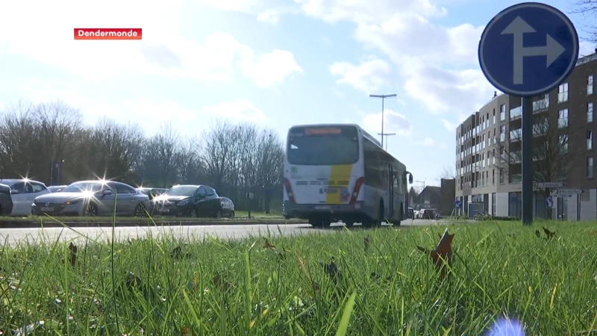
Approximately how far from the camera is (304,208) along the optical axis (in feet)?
58.7

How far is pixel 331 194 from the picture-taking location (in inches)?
699

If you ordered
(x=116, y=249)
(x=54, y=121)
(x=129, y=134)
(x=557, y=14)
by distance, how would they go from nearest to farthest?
(x=116, y=249) → (x=557, y=14) → (x=54, y=121) → (x=129, y=134)

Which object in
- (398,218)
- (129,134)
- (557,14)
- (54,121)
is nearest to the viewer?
(557,14)

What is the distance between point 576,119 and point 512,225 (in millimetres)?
57074

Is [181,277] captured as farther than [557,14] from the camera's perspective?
No

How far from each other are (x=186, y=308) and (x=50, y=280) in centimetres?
91

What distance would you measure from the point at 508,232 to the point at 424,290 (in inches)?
150

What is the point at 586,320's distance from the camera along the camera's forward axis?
1.94 m

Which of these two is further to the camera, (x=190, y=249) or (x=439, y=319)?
(x=190, y=249)

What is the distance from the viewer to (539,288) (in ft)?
7.22

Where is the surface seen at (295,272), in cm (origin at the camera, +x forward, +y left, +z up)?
(229, 1, -43)

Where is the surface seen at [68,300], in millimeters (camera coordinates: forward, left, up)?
(1788, 742, -427)

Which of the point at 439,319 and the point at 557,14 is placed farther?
the point at 557,14

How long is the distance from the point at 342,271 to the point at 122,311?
3.01ft

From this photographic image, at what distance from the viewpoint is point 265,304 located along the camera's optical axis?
1.72 meters

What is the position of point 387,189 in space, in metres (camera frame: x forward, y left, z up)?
(21.81, -3.50, -0.84)

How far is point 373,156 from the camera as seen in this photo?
19.4 m

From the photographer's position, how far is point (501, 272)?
8.28 ft

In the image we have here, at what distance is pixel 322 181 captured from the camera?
17.8 m

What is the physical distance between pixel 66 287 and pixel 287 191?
16472 mm

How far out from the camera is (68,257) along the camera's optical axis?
242cm

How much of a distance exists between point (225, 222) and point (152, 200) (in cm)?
364
